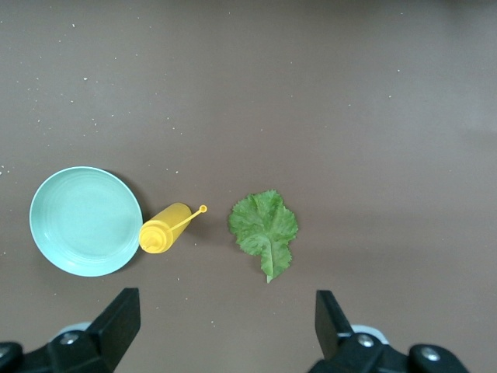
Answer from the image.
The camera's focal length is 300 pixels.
1. What is the separation between the fingertips and the leaf?
1. 38.1 centimeters
2. 59.3 centimeters
3. 144.4 centimeters
4. 92.6 centimeters
1
